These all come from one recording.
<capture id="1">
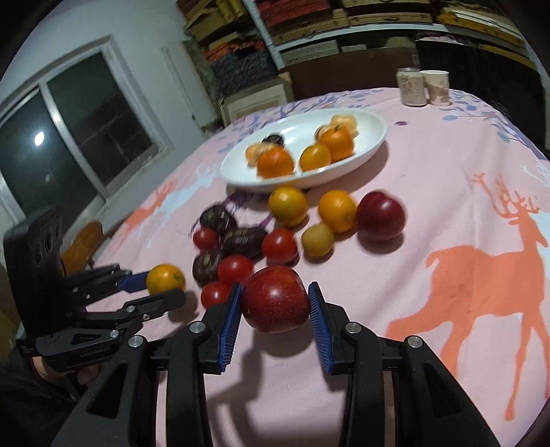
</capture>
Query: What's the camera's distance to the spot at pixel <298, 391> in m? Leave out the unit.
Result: 0.102
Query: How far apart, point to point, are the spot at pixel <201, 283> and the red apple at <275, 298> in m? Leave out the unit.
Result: 0.116
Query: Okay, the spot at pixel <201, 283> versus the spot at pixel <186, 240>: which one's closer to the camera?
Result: spot at pixel <201, 283>
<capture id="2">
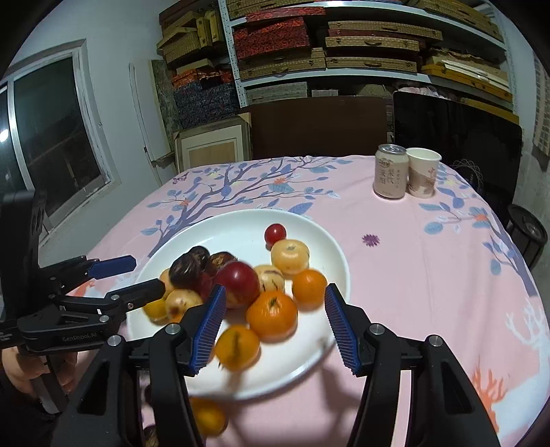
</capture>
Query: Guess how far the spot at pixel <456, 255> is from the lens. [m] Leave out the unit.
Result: 0.210
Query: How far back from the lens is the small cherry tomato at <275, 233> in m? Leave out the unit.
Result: 0.271
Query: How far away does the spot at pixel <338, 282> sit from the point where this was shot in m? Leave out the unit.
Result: 0.202
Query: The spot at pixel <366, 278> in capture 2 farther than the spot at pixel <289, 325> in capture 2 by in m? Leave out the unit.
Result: 0.058
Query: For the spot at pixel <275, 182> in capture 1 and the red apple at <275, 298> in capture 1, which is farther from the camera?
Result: spot at pixel <275, 182> in capture 1
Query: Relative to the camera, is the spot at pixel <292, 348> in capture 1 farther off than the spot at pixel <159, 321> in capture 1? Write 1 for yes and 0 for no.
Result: 0
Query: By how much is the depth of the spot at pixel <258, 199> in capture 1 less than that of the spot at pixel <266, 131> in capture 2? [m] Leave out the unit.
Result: 0.938
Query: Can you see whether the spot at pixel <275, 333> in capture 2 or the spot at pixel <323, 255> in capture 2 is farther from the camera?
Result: spot at pixel <323, 255> in capture 2
